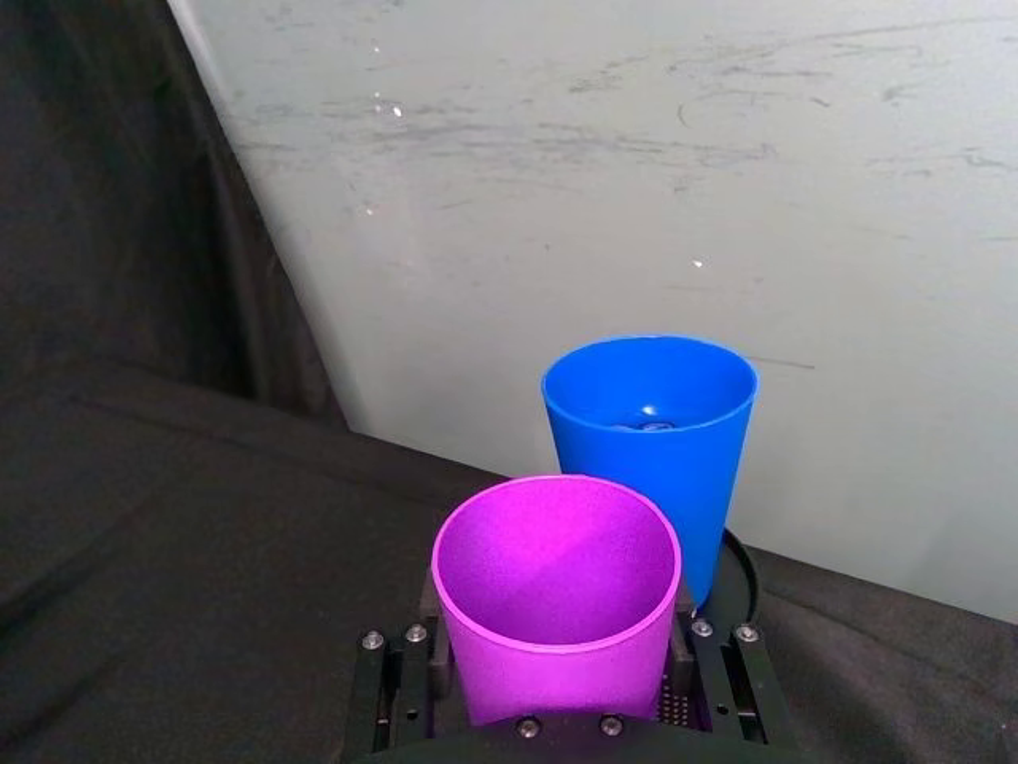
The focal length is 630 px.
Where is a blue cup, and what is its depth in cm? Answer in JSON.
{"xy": [648, 413], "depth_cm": 27.4}
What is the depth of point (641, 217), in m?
0.56
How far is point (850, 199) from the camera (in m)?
0.46
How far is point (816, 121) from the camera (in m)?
0.44
